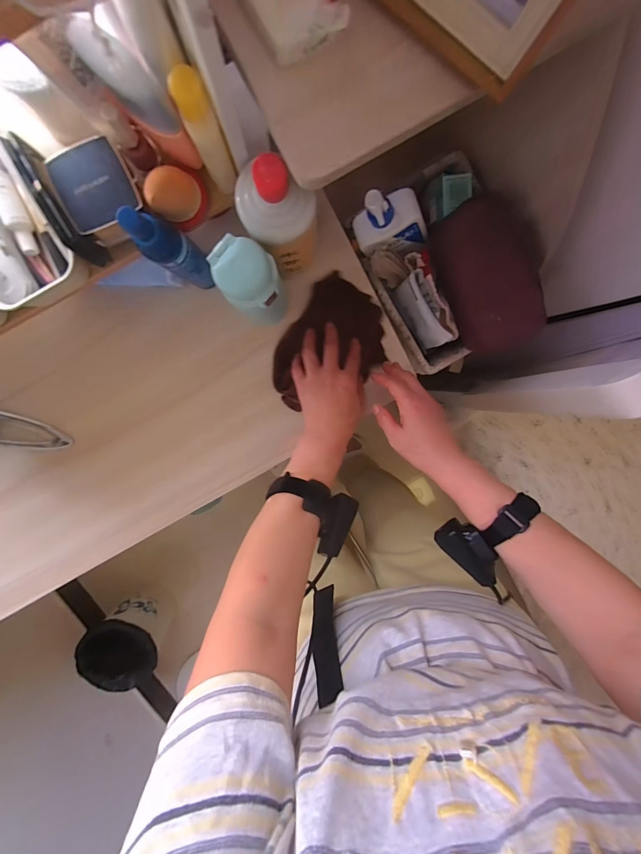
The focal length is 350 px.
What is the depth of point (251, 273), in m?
0.368
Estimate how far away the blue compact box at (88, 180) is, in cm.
32.1
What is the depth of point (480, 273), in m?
0.458
